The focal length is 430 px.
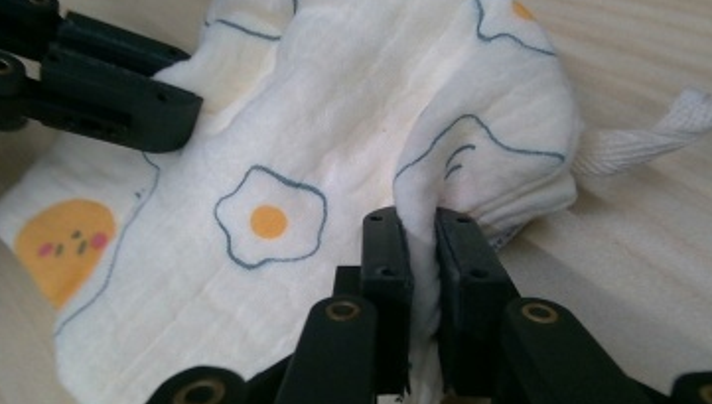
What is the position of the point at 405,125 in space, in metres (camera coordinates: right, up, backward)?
(0.012, 0.019, -0.104)

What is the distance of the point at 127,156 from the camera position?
153mm

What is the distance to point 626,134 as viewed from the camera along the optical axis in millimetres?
92

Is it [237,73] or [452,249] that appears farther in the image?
[237,73]

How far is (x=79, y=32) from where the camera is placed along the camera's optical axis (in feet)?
0.439

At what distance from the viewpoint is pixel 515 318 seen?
0.062 m

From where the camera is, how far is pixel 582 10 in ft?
0.410

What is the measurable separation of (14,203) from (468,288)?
0.608 feet

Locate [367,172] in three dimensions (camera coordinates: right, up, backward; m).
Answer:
(0.003, 0.007, -0.105)

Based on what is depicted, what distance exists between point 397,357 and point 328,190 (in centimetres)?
4.7

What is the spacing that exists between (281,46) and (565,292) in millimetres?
100

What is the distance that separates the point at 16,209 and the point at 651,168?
216 mm

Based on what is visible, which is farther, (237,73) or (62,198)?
(62,198)

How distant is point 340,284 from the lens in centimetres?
8.4

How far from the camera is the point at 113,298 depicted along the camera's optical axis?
0.397 feet

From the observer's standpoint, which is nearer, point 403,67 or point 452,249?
point 452,249

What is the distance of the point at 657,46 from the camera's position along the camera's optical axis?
0.114 metres

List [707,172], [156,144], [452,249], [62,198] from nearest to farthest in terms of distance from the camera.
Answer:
[452,249], [707,172], [156,144], [62,198]

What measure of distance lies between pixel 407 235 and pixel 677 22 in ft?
0.327

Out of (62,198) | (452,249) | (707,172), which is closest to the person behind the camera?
(452,249)

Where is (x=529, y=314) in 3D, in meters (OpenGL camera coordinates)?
(0.026, -0.017, -0.063)

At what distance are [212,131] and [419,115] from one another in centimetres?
6.3

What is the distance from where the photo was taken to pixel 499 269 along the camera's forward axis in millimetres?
70
